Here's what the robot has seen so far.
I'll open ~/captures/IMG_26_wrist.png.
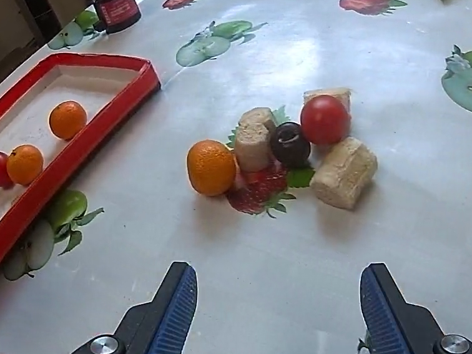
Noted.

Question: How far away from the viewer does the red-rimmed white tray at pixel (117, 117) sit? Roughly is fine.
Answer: The estimated depth of the red-rimmed white tray at pixel (117, 117) from the camera is 304 mm.

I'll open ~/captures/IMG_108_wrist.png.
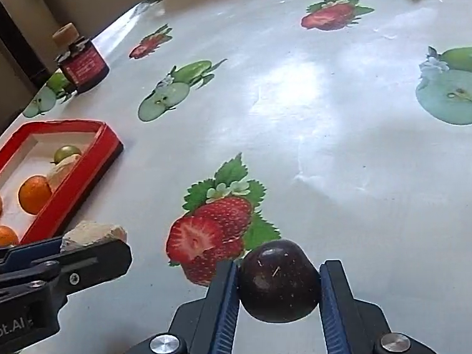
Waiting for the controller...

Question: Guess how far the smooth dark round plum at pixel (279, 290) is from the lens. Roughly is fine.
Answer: The smooth dark round plum at pixel (279, 290) is at a depth of 106 mm.

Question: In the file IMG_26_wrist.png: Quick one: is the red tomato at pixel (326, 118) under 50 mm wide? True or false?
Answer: true

